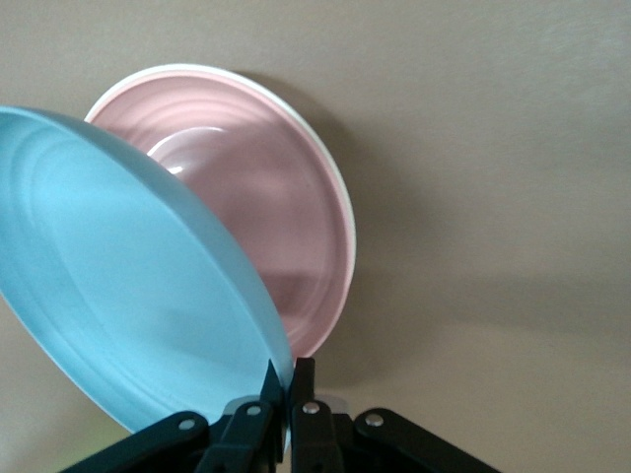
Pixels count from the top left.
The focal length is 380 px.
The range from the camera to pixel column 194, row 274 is 16.1 centimetres.
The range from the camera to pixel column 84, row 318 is 20.6 centimetres.
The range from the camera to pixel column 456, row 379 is 25.3 centimetres.
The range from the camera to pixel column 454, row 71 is 19.3 centimetres.
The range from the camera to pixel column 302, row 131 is 20.1 centimetres.
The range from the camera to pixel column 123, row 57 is 23.7 centimetres.
